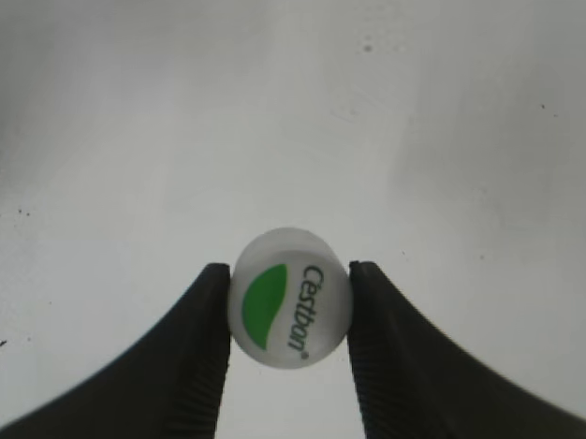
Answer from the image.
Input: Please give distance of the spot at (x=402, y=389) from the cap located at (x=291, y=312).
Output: Approximately 3.7 centimeters.
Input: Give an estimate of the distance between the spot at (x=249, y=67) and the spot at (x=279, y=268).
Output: Approximately 8.1 centimeters.
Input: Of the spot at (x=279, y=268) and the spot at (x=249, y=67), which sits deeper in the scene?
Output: The spot at (x=249, y=67).
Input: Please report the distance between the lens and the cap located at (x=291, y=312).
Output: Approximately 10.6 centimeters.
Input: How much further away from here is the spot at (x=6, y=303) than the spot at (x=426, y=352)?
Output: Approximately 10.6 centimeters.
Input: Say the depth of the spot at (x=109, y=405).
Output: Approximately 6.4 centimeters.
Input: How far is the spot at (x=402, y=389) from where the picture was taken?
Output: Approximately 7.4 centimeters.
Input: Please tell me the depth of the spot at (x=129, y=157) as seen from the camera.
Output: Approximately 16.6 centimeters.
